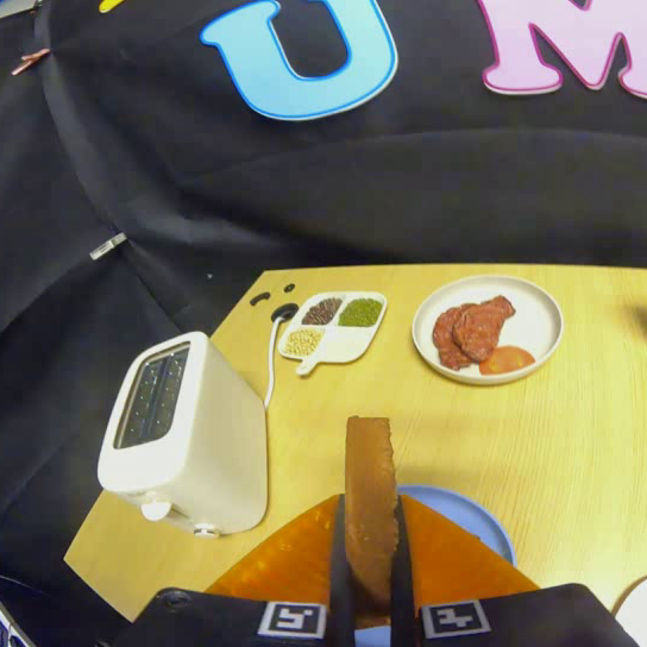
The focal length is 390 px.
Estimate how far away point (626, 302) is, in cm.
48.9
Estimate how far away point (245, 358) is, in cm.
63.2
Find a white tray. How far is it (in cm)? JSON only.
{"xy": [346, 340], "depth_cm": 57.2}
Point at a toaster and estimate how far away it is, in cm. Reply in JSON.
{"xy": [182, 465], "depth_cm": 29.2}
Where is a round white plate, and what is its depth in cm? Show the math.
Location: (532, 331)
Edge pixels: (412, 330), (563, 330)
Apparent size = 563 − 412 = 151 px
True size ≈ 20.7 cm
Depth = focal length × true size / apparent size = 390 × 20.7 / 151 = 53.5 cm
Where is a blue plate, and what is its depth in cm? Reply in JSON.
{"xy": [473, 519], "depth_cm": 32.3}
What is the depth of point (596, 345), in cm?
45.3
